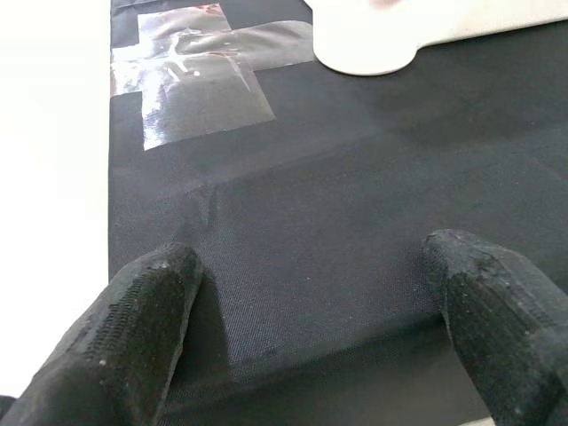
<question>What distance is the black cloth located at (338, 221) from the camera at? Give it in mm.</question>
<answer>The camera is 117 mm from the black cloth located at (338, 221).</answer>
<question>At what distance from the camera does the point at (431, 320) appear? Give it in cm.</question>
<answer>Around 9.5 cm.</answer>
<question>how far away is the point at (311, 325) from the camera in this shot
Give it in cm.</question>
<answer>Approximately 9.5 cm.</answer>
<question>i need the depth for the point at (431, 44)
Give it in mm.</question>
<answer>Roughly 204 mm.</answer>
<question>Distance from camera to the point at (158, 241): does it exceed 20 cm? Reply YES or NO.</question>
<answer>NO</answer>
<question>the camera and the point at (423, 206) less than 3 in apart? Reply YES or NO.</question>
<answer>NO</answer>
